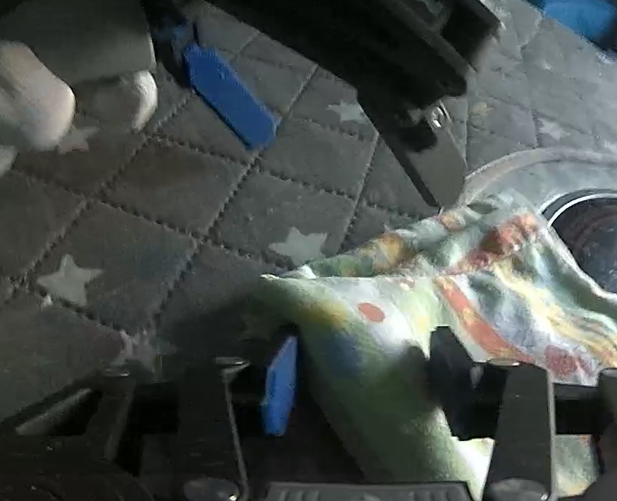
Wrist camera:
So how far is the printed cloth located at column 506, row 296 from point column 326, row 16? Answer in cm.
13.7 cm
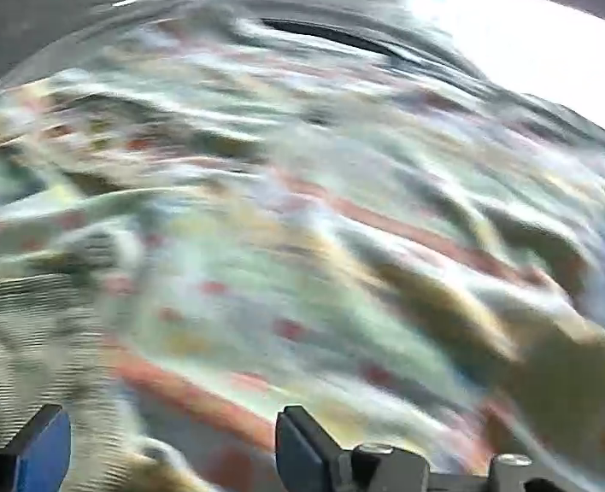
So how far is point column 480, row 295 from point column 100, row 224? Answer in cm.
15.1 cm
